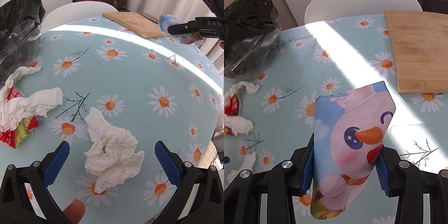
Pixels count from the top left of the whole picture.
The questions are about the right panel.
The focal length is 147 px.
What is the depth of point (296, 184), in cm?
6.6
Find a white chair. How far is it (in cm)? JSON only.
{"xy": [363, 2], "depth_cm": 38.7}
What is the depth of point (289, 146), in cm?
23.3
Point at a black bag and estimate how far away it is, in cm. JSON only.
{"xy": [239, 47], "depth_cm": 24.0}
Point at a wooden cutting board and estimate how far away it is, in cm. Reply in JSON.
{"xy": [439, 54], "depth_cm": 23.1}
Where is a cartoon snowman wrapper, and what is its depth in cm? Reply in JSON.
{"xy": [353, 137], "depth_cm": 8.9}
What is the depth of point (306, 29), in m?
0.388
